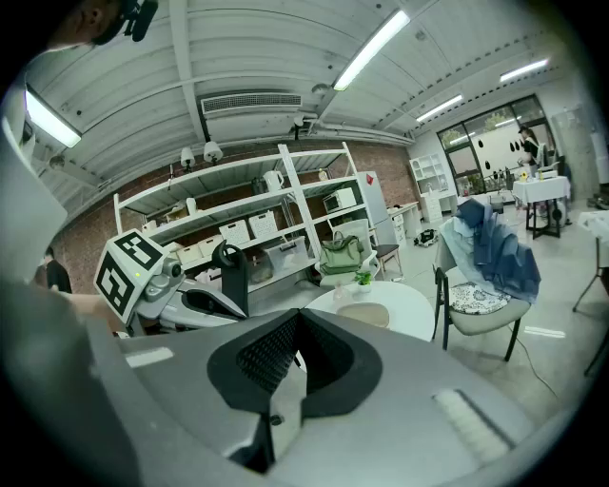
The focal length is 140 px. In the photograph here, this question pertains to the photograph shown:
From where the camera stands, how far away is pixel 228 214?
161.1 cm

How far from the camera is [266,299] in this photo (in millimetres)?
1868

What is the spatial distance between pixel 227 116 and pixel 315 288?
2.42m

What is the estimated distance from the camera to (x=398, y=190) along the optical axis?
10.755 ft

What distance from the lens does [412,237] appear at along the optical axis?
2.68 meters

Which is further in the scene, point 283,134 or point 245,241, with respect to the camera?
point 283,134

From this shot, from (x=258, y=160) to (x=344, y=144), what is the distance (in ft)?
4.24

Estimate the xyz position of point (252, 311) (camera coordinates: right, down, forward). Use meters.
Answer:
(-0.630, 0.898, 1.630)

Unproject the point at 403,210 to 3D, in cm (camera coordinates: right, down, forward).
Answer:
(192.4, -55.1, 240.3)

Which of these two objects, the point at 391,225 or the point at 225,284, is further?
the point at 391,225

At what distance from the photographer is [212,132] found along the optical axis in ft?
4.68

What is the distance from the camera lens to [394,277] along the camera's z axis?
1.65 metres

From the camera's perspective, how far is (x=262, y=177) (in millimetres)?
1908

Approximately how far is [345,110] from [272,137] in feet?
5.11

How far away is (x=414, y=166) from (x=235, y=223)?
15.629 feet

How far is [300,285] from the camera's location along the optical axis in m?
2.01

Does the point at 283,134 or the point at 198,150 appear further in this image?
the point at 283,134

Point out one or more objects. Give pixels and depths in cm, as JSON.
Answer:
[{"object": "case", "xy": [363, 315], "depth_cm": 39.3}]
